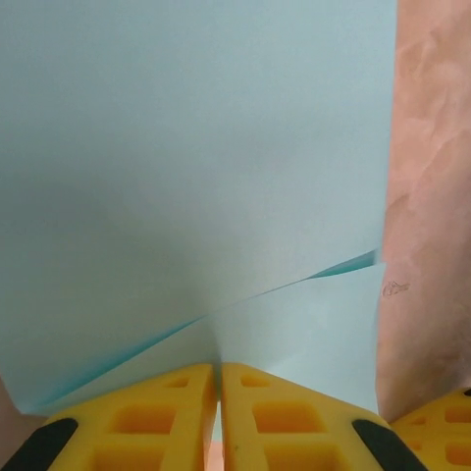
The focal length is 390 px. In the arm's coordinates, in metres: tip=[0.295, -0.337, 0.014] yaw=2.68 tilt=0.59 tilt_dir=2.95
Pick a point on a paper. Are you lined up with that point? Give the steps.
Paper: pixel (130, 167)
Going straight down, the gripper lands at: (212, 378)
Offset right in the picture ≈ -0.018 m
Offset up in the picture ≈ 0.051 m
Picture right, in the arm's axes = (cos(yaw), sin(yaw)) = (cos(2.68), sin(2.68)) = (-0.895, 0.445)
Picture up, in the arm's axes = (-sin(yaw), cos(yaw)) = (-0.445, -0.895)
Move = offset right × picture right + offset up × picture up = -0.018 × (-0.895, 0.445) + 0.051 × (-0.445, -0.895) = (-0.007, -0.054) m
Target = tip + move = (0.295, -0.337) + (-0.007, -0.054) = (0.288, -0.391) m
Length of the move = √((-0.007)² + (-0.054)²) = 0.054 m
Lined up (within 0.02 m)? 0.054 ≥ 0.02, so no
